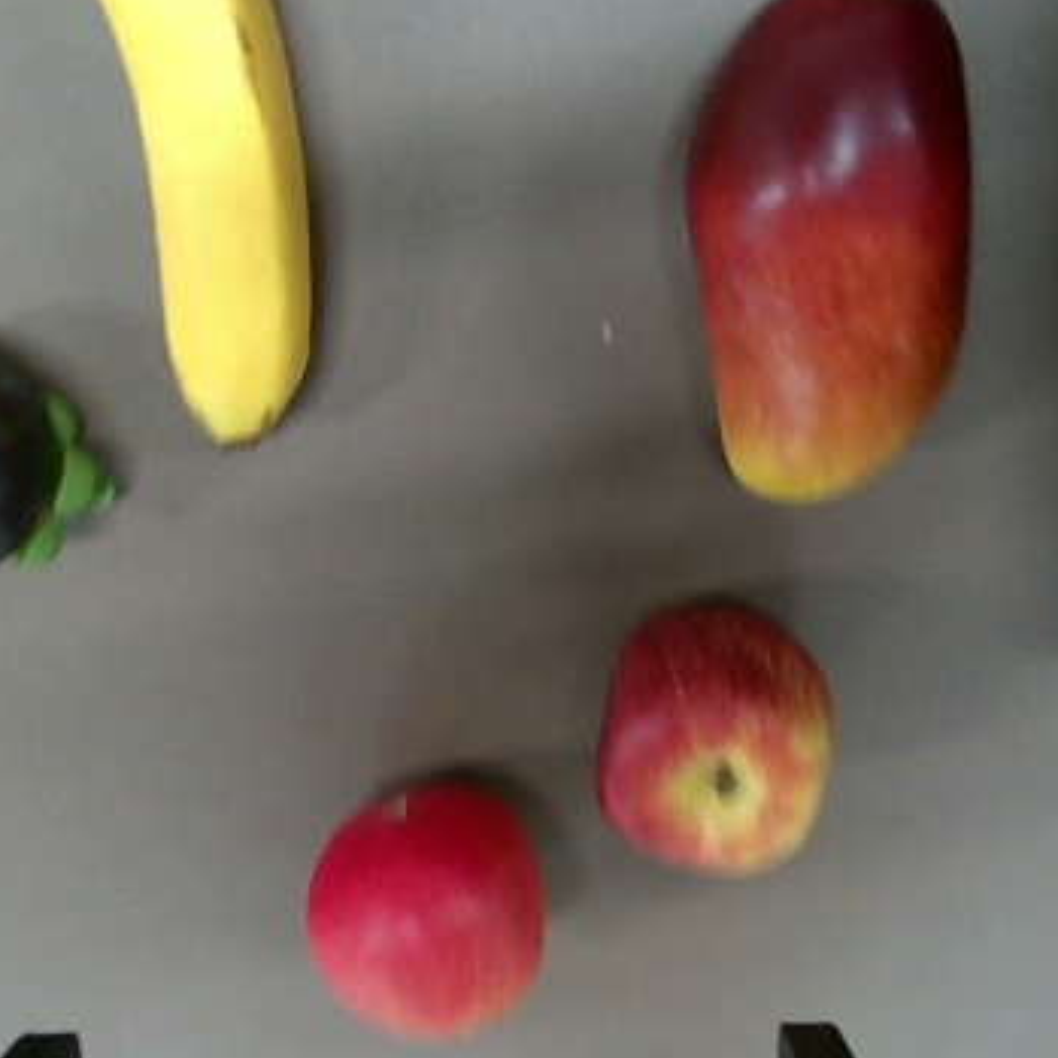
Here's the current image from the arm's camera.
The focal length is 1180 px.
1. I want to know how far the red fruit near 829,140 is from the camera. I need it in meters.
~0.239 meters
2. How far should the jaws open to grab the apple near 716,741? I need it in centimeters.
~6.1 centimeters
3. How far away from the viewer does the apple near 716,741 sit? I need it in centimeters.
~31.3 centimeters
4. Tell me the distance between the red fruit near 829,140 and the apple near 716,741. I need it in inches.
~5.9 inches
